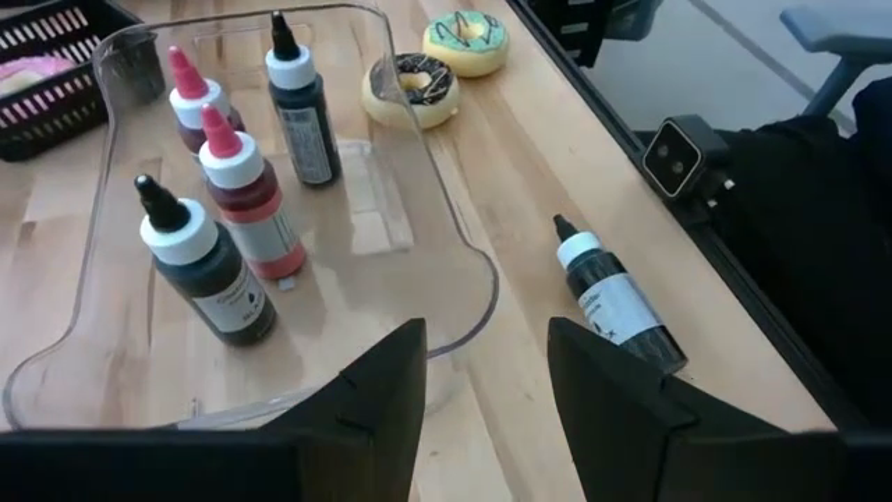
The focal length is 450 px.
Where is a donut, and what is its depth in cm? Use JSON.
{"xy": [466, 36], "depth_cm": 42.0}
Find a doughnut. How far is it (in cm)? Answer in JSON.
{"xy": [428, 82], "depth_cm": 38.1}
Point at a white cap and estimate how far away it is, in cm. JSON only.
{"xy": [181, 246], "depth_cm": 19.0}
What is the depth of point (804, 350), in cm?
27.5
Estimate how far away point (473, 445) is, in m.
0.24
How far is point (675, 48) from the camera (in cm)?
198.2
